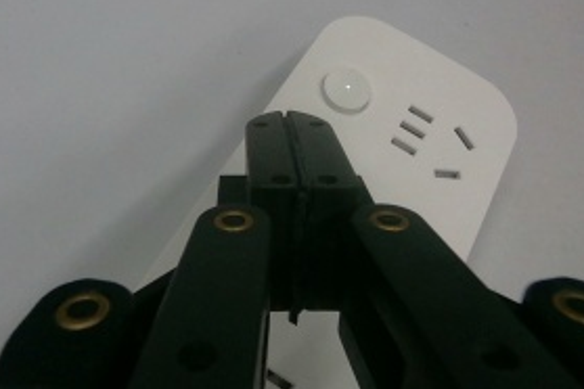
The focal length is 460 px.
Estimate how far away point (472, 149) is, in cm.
13.5
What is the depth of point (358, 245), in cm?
7.4
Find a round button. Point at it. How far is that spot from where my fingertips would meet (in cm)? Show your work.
Where the fingertips would meet: at (271, 152), depth ≈ 10.8 cm
Round button: at (346, 90), depth ≈ 13.6 cm
Forward = object depth - fingertip depth = 13.6 - 10.8 = 2.8 cm
Right of the fingertips ≈ 2.4 cm
Down from the fingertips ≈ -2.0 cm
Distance = √(forward² + right² + down²) = √(2.8² + 2.4² + (-2.0)²) = 4.2 cm
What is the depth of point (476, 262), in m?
0.154
